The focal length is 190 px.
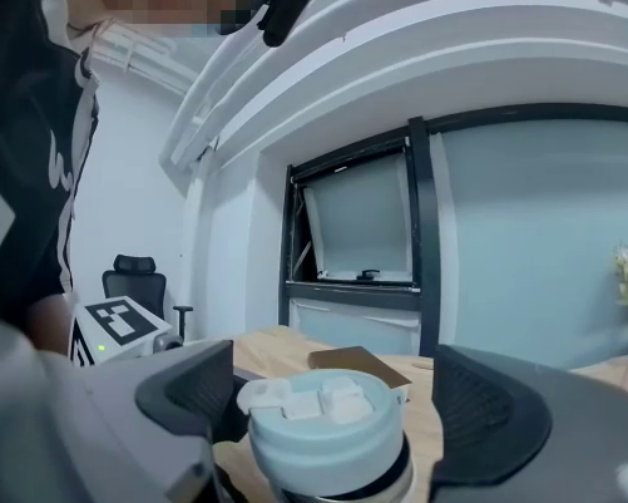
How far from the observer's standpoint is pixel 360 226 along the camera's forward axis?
123.9cm

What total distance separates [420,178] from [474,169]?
296mm

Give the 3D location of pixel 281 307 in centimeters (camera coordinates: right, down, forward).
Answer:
(-23.3, 39.7, 129.8)

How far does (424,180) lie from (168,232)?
216.4 centimetres

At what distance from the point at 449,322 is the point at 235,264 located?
128.8cm

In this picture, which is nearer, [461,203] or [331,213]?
[461,203]

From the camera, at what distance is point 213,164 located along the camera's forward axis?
164.1 cm

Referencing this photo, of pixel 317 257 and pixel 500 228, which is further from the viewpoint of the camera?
pixel 317 257

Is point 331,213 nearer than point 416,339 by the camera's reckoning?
No

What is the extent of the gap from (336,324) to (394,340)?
1.188 ft

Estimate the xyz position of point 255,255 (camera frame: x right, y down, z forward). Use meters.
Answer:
(-0.373, 0.023, 1.177)

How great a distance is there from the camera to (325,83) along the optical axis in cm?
85.3

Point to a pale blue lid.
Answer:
[326, 434]

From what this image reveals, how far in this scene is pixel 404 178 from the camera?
977mm

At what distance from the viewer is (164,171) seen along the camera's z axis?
5.318 ft

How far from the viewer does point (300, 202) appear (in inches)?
55.69

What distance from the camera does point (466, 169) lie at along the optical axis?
720mm

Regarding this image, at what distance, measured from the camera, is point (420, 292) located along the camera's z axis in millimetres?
749
